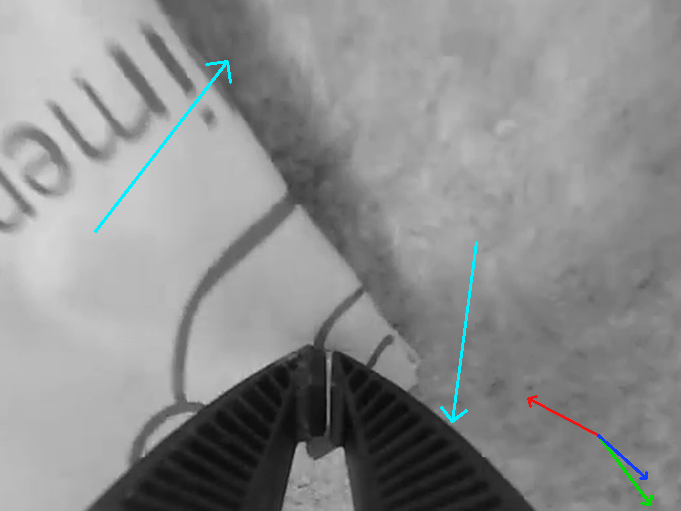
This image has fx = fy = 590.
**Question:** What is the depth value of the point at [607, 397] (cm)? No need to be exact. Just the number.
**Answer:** 15

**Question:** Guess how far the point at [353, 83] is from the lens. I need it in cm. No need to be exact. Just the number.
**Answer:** 13

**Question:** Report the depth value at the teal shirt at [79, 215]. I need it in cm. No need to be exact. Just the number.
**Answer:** 13

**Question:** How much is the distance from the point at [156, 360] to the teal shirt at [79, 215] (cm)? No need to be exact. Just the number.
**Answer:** 4

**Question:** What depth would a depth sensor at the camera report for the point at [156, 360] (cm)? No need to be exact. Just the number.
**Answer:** 14

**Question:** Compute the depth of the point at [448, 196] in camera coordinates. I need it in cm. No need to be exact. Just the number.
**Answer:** 14

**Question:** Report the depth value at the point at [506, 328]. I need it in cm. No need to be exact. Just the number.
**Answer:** 15

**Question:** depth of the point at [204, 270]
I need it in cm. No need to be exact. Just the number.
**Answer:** 13

